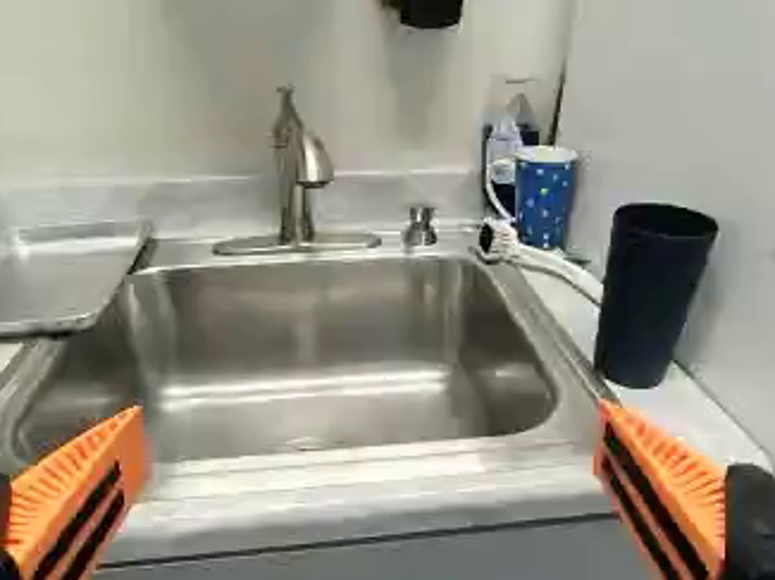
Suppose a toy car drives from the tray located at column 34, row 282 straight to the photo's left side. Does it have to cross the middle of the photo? no
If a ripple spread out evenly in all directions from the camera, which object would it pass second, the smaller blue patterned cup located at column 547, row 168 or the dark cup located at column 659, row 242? the smaller blue patterned cup
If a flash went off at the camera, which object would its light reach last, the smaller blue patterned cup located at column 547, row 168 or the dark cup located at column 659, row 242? the smaller blue patterned cup
